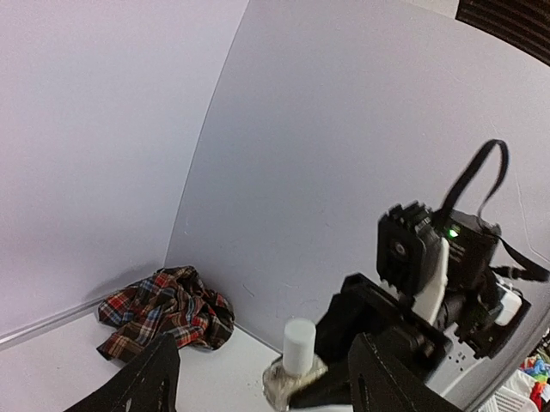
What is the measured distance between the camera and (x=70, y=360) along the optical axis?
462 mm

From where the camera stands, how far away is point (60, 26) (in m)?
0.34

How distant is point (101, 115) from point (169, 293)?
17.20 inches

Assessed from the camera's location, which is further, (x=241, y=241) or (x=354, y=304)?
(x=241, y=241)

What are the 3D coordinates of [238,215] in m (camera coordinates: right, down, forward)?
(-0.079, 0.037, 0.783)

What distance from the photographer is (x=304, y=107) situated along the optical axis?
2.196 feet

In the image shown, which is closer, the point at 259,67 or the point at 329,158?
the point at 329,158

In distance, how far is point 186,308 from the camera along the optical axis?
2.105 ft

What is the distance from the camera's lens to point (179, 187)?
0.83m

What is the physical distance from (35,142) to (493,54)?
3.069ft

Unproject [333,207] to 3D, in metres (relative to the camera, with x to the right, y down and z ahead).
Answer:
(0.154, 0.014, 0.671)

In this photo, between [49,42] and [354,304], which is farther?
[49,42]

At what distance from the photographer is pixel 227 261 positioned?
81.7 centimetres

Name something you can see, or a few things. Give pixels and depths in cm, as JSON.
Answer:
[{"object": "bunched plaid shirt", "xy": [167, 309], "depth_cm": 61.9}, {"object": "bottle", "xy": [295, 360], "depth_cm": 13.5}]

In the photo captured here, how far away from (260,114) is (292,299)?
0.49m

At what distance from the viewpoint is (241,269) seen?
0.80 metres

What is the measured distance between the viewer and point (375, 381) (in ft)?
0.24

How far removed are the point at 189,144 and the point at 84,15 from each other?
0.46 metres
